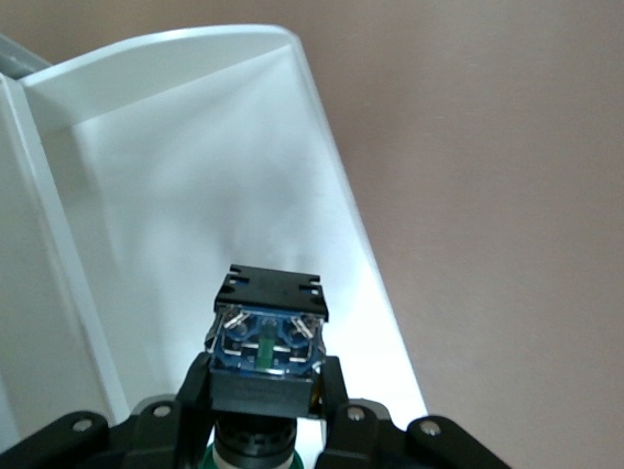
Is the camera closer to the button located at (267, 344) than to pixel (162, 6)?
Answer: Yes
